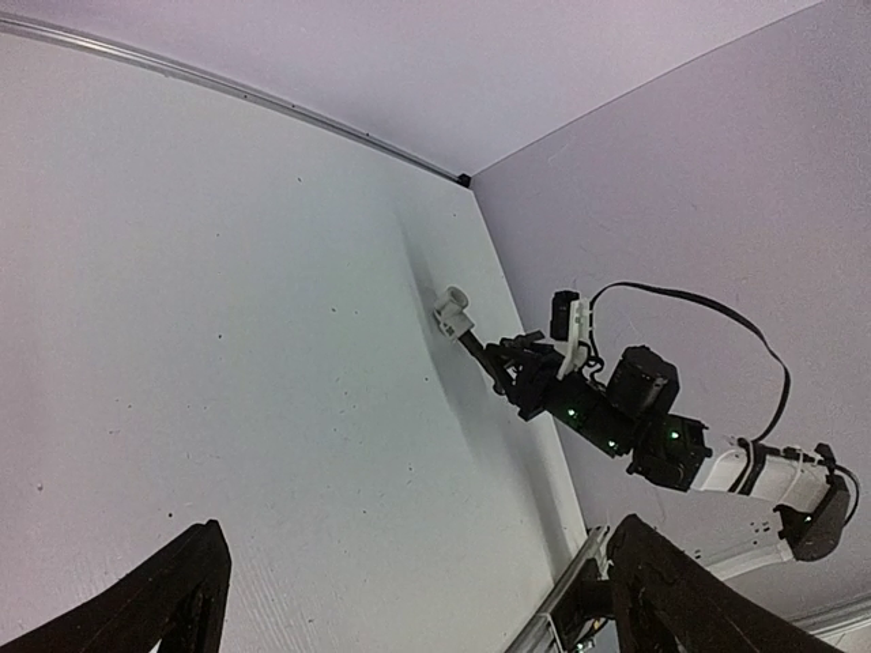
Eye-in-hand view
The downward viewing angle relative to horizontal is 32°.
